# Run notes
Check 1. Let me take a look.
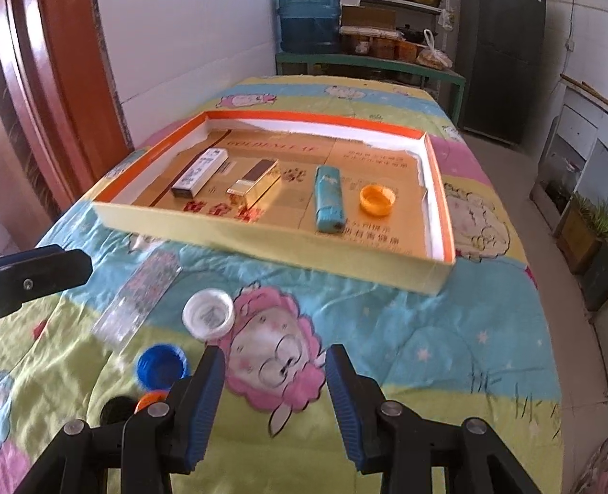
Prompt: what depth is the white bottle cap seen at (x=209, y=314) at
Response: The depth is 17.0 centimeters.

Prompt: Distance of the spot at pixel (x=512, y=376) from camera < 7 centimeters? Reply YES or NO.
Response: NO

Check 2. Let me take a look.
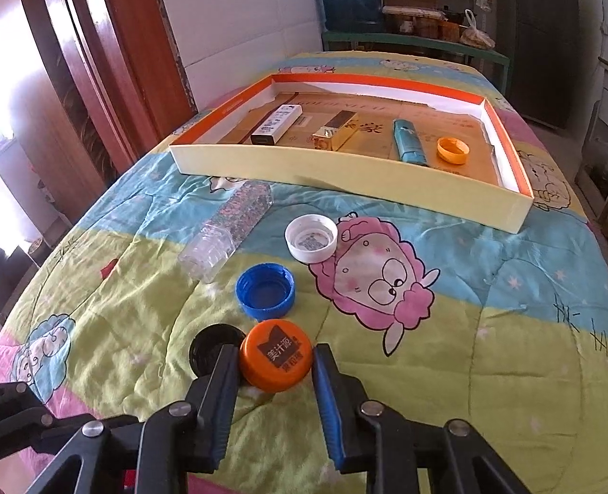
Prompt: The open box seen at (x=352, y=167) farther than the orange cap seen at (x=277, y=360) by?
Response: Around 8.7 centimeters, I think.

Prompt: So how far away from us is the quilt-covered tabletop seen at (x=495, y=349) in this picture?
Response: Roughly 12.2 centimeters from the viewpoint.

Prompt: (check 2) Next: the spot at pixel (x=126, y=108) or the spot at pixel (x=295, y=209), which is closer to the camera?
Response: The spot at pixel (x=295, y=209) is closer.

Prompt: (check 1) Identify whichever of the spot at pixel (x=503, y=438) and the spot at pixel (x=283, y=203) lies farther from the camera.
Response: My answer is the spot at pixel (x=283, y=203).

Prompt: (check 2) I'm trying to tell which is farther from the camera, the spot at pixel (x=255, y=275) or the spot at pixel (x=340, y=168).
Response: Looks like the spot at pixel (x=340, y=168).

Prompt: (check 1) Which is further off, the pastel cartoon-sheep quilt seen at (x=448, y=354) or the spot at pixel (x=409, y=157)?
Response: I'd go with the spot at pixel (x=409, y=157).

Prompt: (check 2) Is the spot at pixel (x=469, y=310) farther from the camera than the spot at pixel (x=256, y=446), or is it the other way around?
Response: The farther one is the spot at pixel (x=469, y=310).

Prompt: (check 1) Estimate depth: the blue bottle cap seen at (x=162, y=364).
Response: Approximately 14.4 centimeters.

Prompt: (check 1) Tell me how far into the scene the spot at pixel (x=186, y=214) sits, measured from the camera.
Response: Close to 19.5 centimeters.

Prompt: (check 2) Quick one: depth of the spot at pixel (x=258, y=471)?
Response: It's 9.5 centimeters away.

